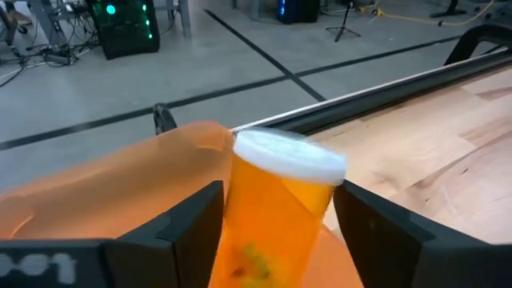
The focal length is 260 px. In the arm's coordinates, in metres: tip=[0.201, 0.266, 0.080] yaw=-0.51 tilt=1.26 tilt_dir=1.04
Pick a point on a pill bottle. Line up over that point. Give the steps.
Pill bottle: at (268, 216)
Where the gripper would land: (281, 191)
Error right in the image ≈ -0.006 m
Error up in the image ≈ -0.012 m
Image right, in the arm's axes = (cos(yaw), sin(yaw)) = (cos(-0.51), sin(-0.51)) = (0.873, -0.488)
Image up, in the arm's axes = (-sin(yaw), cos(yaw)) = (0.488, 0.873)
Move = error right * image right + error up * image up = -0.006 * (0.873, -0.488) + (-0.012) * (0.488, 0.873) = (-0.011, -0.008) m
New position = tip + move = (0.201, 0.266) + (-0.011, -0.008) = (0.190, 0.258) m
Distance to move = sqrt((-0.011)^2 + (-0.008)^2) = 0.014 m
Lined up before the move (within 0.02 m)? 0.014 < 0.02, so yes
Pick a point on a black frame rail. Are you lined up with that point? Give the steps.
Black frame rail: at (384, 91)
Where the gripper would land: (281, 191)
Error right in the image ≈ 0.152 m
Error up in the image ≈ 0.222 m
Image right, in the arm's axes = (cos(yaw), sin(yaw)) = (cos(-0.51), sin(-0.51)) = (0.873, -0.488)
Image up, in the arm's axes = (-sin(yaw), cos(yaw)) = (0.488, 0.873)
Move = error right * image right + error up * image up = 0.152 * (0.873, -0.488) + 0.222 * (0.488, 0.873) = (0.241, 0.120) m
New position = tip + move = (0.201, 0.266) + (0.241, 0.120) = (0.442, 0.386) m
Distance to move = sqrt(0.241^2 + 0.120^2) = 0.269 m
Lined up (within 0.02 m)? 0.269 >= 0.02, so no
